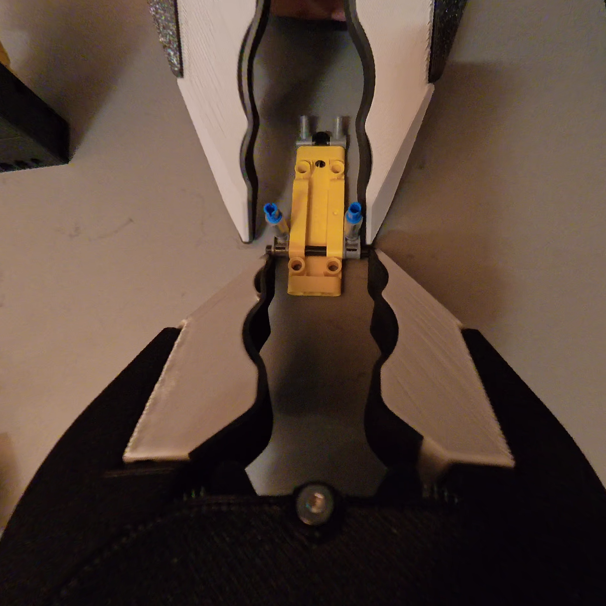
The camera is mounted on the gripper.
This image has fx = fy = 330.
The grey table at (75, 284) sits 0.163 m from the camera.
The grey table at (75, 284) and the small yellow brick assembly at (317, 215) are 0.119 m apart.
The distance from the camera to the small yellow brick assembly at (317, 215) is 0.153 m.
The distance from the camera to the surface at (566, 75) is 0.159 m.
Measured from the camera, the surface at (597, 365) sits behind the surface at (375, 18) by 0.033 m.
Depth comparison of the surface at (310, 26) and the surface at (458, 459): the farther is the surface at (310, 26).
